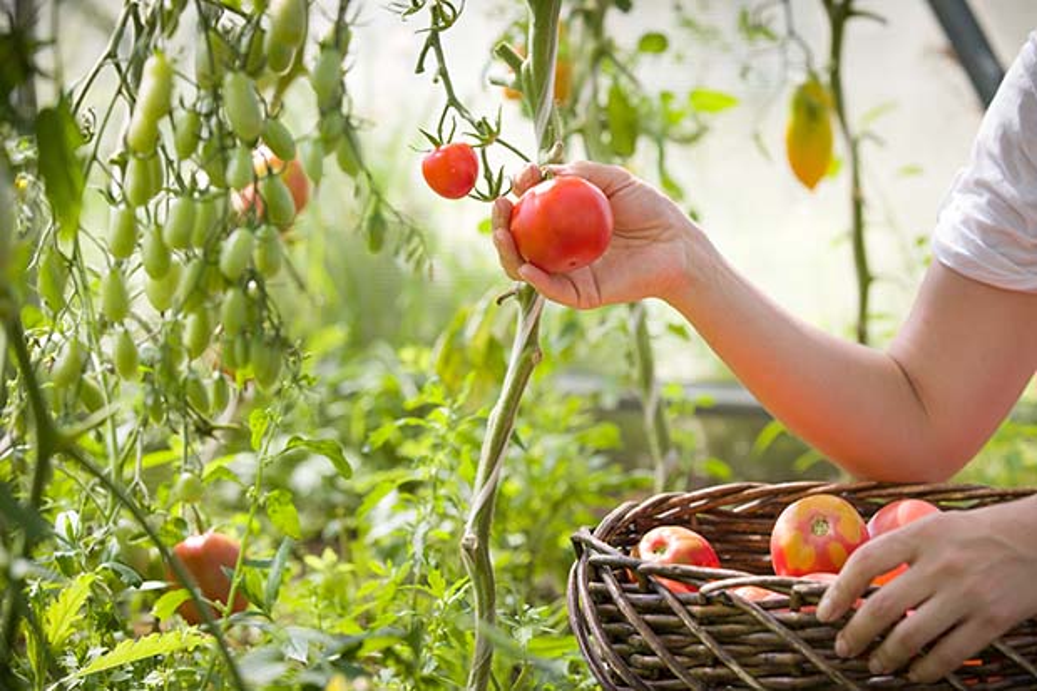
| the red tomato located at (562, 225) camera distance (metres) | 1.39 |
| the green tomato located at (243, 106) longest visible dimension (metres) | 0.05 |
| the red tomato located at (562, 225) width (real) (metres) | 0.07 |
| d(the red tomato located at (562, 225), the green tomato located at (243, 106)) (metres) | 0.23 |
